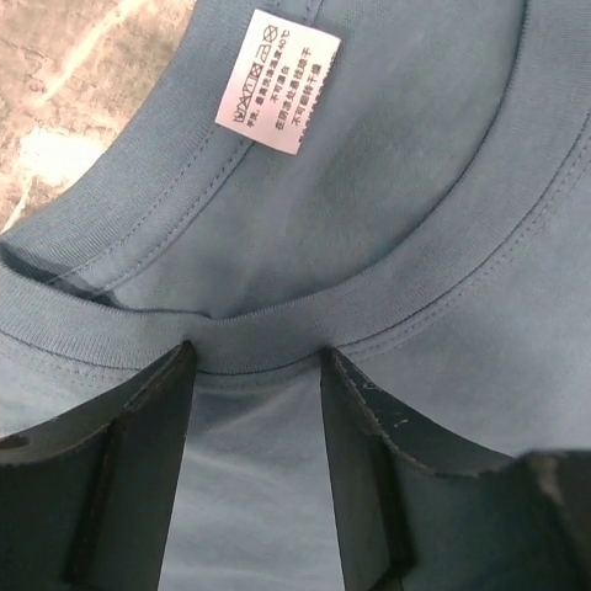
Does the small white tag measure less than 5 cm from side to side?

yes

From this vantage point, how far off is the small white tag?

approx. 11.4 cm

